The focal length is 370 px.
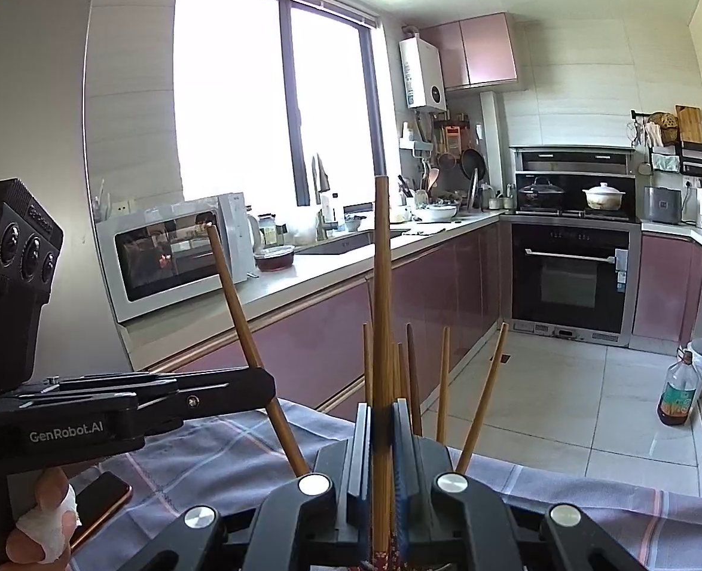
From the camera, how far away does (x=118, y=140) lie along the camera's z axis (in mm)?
984

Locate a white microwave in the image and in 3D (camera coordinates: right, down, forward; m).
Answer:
(179, 269), at (-0.437, -0.048, 0.867)

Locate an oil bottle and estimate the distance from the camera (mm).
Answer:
(678, 389), 1061 mm

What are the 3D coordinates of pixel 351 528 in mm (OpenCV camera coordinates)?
(-1, 51, 66)

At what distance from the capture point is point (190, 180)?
1352 mm

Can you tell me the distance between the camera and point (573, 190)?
207.6cm

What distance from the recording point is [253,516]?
0.221ft

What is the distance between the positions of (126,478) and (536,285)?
2.334 metres

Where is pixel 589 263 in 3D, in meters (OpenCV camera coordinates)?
(1.419, -0.169, 1.872)

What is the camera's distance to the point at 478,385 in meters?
1.773

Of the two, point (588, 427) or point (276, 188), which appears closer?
point (588, 427)

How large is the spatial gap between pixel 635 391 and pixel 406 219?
1604 millimetres

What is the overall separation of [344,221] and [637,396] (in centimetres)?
175.1

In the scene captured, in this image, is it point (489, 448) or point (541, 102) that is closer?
point (489, 448)

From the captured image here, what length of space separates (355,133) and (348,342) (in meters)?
1.598

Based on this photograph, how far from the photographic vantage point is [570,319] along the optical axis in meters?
2.047

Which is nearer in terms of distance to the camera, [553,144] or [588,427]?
[588,427]

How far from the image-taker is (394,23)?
215.0cm

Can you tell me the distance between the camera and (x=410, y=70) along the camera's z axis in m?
2.225

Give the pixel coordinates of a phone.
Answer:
(101, 503)
